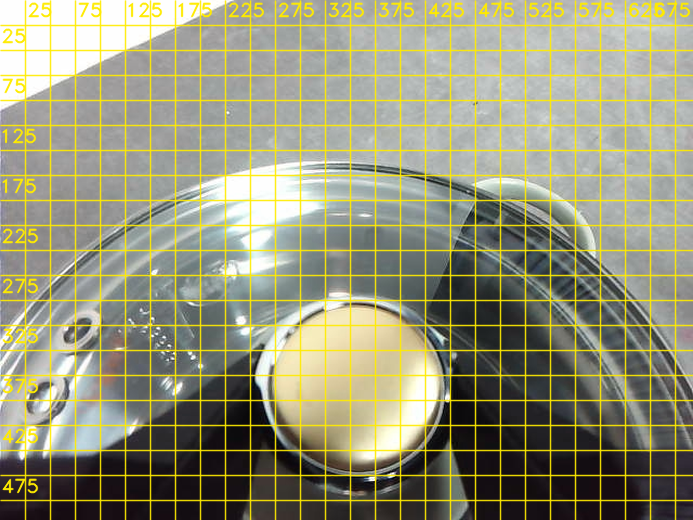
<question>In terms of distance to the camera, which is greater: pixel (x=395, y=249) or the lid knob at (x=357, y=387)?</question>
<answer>When pixel (x=395, y=249) and the lid knob at (x=357, y=387) are compared by camera distance, the farther is pixel (x=395, y=249).</answer>
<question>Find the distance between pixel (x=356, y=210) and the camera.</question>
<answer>The camera sees pixel (x=356, y=210) at a depth of 21.9 cm.</answer>
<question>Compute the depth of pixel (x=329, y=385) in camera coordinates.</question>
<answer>In camera coordinates, pixel (x=329, y=385) has a depth of 10.6 cm.</answer>
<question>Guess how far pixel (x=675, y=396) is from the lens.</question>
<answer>From where the picture was taken, pixel (x=675, y=396) is about 17.2 cm away.</answer>
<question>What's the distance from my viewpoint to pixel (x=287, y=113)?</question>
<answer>The depth at pixel (x=287, y=113) is 44.1 cm.</answer>
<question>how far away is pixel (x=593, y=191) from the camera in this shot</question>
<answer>From the lens, pixel (x=593, y=191) is about 40.6 cm away.</answer>
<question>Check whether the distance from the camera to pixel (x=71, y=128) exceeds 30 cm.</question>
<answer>yep</answer>
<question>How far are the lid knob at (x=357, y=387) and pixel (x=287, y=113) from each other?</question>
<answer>From the lid knob at (x=357, y=387) to pixel (x=287, y=113) it is 37.6 cm.</answer>
